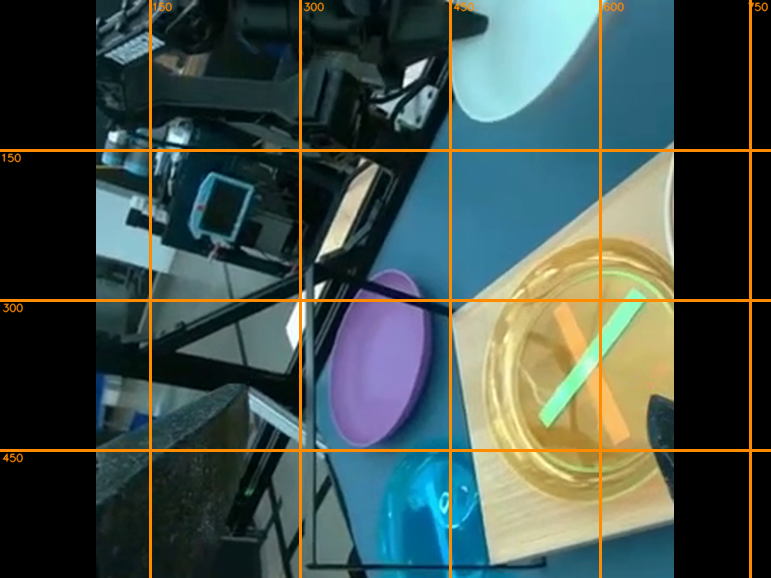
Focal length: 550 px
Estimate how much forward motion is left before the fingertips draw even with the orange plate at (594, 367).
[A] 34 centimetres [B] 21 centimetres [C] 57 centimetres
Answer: B
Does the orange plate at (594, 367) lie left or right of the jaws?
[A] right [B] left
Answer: A
